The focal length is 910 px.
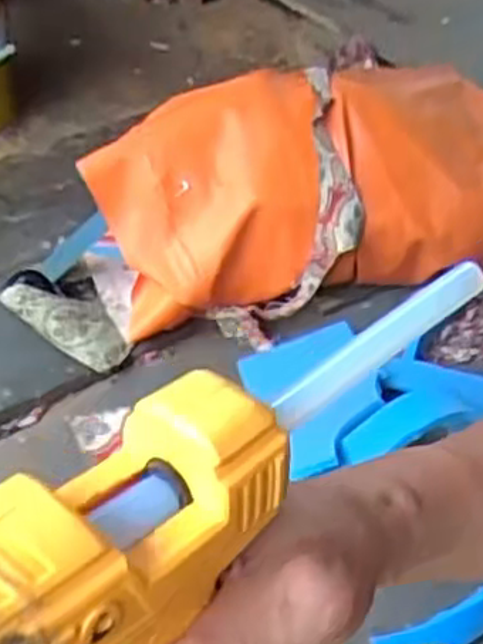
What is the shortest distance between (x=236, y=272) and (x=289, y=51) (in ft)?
2.98

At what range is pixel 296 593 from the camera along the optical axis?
224 mm

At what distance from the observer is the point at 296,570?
228mm

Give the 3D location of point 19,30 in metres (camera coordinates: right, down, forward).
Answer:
(-0.420, -0.541, 1.826)

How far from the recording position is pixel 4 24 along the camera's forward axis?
177.8 centimetres

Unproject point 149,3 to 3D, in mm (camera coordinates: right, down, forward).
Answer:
(-202, -693, 2144)

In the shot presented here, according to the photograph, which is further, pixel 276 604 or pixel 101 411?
pixel 101 411

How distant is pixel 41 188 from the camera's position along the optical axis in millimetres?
1561

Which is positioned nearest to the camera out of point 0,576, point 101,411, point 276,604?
point 0,576

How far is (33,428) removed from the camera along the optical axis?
1116mm

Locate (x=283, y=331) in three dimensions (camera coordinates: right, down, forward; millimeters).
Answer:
(53, 15, 1166)

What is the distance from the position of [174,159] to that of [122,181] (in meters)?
0.07

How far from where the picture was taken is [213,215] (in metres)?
1.11

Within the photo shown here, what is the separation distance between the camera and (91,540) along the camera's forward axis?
178 mm

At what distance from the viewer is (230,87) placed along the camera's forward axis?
1144mm

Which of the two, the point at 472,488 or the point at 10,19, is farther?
the point at 10,19

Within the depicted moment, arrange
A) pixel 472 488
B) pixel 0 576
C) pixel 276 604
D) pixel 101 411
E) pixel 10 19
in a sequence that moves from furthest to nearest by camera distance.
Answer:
pixel 10 19 > pixel 101 411 > pixel 472 488 > pixel 276 604 > pixel 0 576

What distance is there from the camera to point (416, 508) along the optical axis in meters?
0.30

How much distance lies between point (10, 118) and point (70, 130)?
213 millimetres

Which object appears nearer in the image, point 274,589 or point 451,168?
point 274,589

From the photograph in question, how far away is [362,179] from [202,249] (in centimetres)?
20.6

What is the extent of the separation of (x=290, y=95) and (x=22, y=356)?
47.0cm

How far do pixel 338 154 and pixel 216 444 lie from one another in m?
0.95
